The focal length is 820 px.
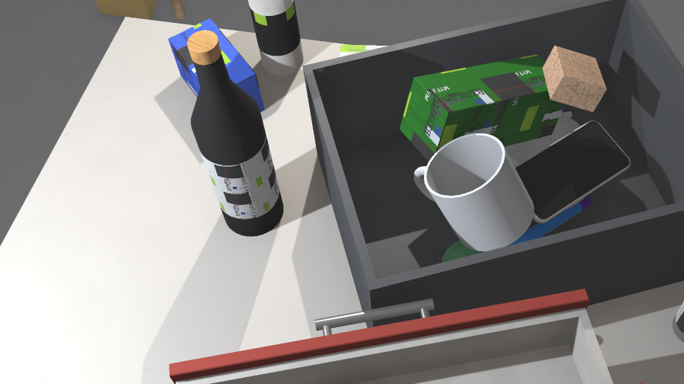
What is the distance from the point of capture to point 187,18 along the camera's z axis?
2.172 metres

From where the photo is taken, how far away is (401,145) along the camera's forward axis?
3.514 feet

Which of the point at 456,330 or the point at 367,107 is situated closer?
the point at 456,330

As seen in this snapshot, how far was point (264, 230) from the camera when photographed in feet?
3.306

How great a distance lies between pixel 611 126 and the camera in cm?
106.3

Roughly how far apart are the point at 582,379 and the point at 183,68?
0.665 meters

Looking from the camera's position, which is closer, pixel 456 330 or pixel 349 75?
pixel 456 330

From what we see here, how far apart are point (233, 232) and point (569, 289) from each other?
40.9 centimetres

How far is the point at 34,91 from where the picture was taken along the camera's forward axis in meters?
2.064

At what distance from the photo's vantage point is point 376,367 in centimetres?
76.5

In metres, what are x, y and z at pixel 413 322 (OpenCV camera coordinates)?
(0.064, 0.118, 0.736)

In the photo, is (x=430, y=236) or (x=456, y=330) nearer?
(x=456, y=330)

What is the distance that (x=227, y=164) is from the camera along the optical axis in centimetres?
88.7

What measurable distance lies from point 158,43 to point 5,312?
45.4 cm

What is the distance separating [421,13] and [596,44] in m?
1.140

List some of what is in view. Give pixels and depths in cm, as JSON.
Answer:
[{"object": "mug", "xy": [485, 206], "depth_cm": 84.0}, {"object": "box", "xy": [573, 78], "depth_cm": 88.7}, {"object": "phone", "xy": [571, 169], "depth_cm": 96.0}]

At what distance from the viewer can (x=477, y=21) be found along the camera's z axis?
2.085m

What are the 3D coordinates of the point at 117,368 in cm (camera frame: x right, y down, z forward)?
(-25.4, 20.0, 92.6)
